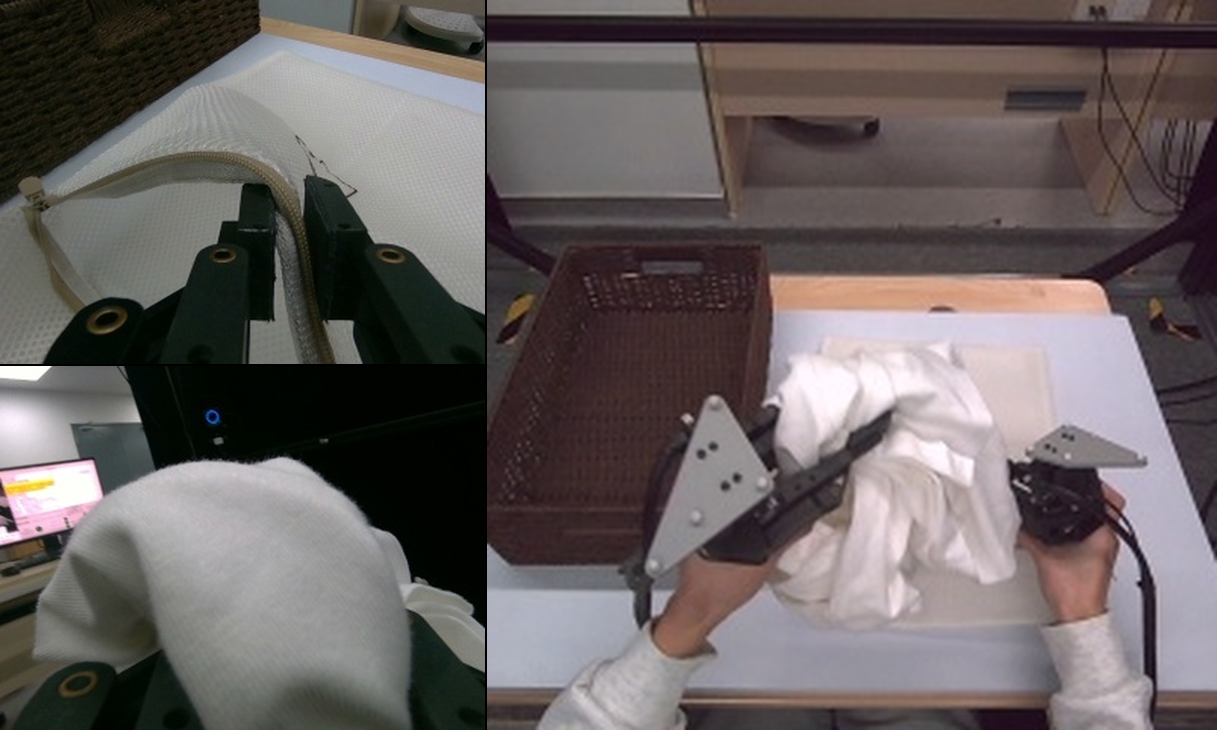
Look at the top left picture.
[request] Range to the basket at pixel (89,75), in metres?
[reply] 0.279 m
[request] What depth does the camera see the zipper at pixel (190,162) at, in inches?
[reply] 5.0 in
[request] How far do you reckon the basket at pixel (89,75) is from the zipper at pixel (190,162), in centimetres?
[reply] 20.3 cm
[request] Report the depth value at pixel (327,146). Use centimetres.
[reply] 26.6 cm
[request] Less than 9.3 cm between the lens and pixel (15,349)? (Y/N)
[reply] N
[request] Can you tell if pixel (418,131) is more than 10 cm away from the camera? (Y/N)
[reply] Y
